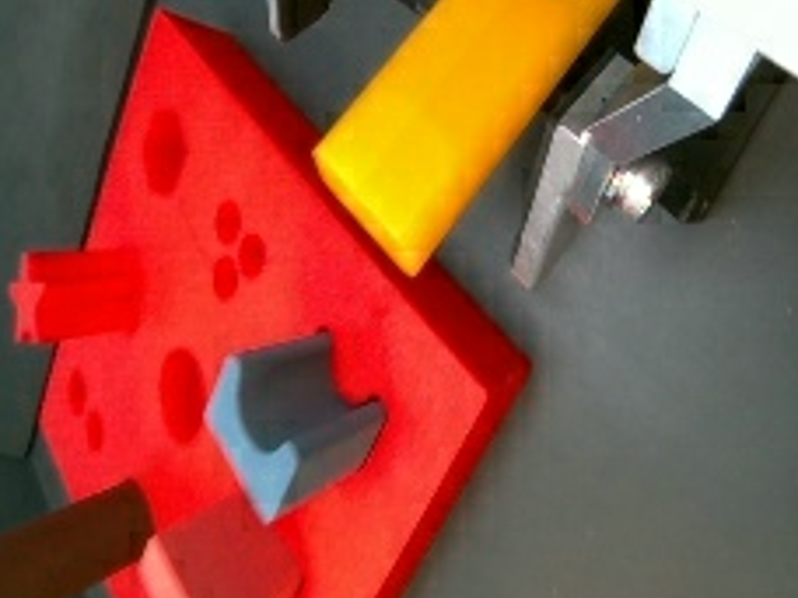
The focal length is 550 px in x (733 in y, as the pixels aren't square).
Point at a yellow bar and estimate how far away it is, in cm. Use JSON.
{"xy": [432, 127], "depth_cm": 15.2}
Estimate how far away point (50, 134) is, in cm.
38.8
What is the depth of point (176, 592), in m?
0.201
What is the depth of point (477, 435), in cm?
20.5
